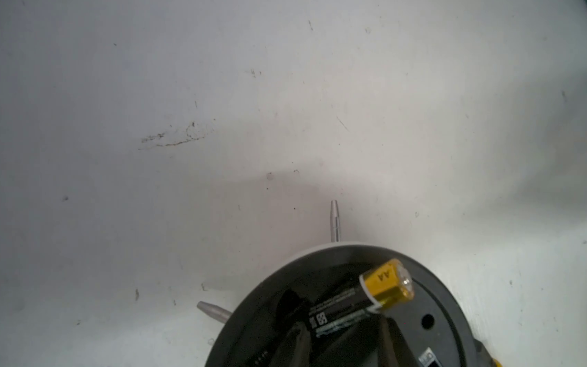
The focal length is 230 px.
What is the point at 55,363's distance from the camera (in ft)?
0.435

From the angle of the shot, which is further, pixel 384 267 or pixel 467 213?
pixel 467 213

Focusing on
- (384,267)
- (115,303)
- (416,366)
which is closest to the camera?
(416,366)

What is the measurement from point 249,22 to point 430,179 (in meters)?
0.153

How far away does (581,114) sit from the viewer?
0.160 m

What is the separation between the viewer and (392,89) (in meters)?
0.155

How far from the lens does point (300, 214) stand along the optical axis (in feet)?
0.480

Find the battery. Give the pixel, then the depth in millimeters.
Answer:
(349,306), 92 millimeters

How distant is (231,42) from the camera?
14.9 cm

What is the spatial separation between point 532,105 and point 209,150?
9.14 inches

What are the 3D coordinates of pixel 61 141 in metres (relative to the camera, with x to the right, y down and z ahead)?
(-0.126, -0.021, 0.139)

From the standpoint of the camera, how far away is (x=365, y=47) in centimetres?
15.5

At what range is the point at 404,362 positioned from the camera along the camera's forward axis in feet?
0.209

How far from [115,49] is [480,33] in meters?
0.240

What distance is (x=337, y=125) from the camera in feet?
0.495

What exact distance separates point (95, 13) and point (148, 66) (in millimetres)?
38

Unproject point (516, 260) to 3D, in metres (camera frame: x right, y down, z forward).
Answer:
(0.166, 0.053, 0.156)

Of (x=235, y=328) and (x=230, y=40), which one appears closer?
(x=235, y=328)
